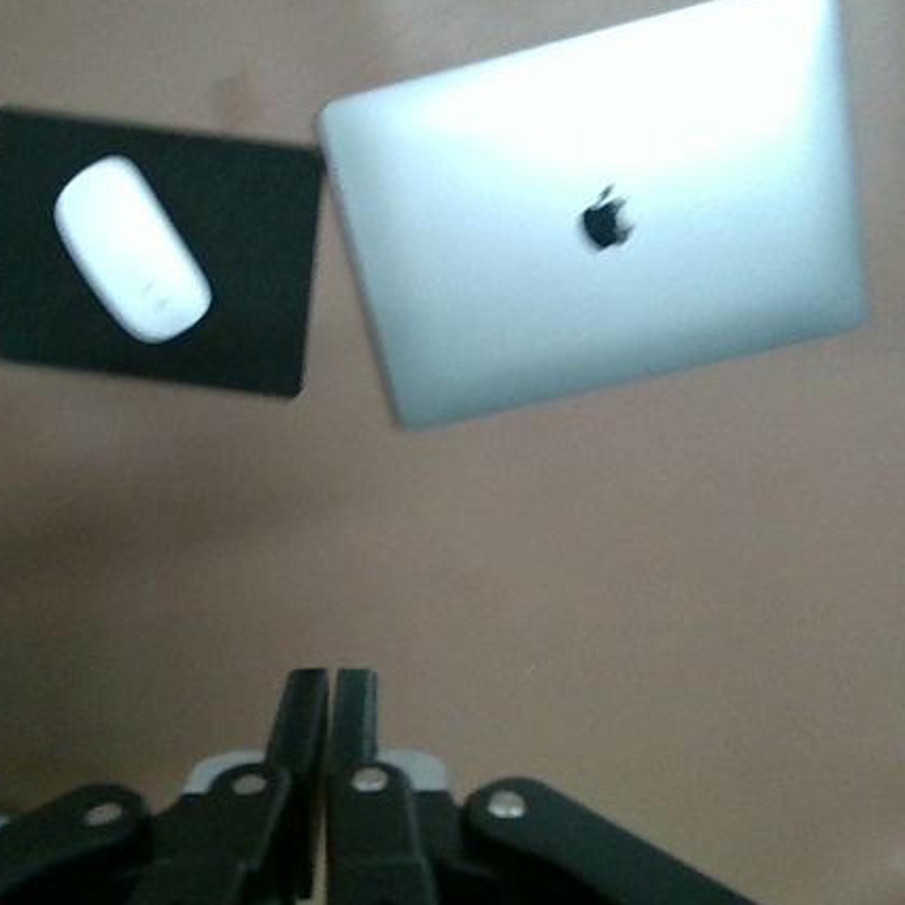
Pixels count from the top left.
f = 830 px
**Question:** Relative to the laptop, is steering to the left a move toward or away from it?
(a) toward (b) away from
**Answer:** b

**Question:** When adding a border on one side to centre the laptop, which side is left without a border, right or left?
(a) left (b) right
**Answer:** a

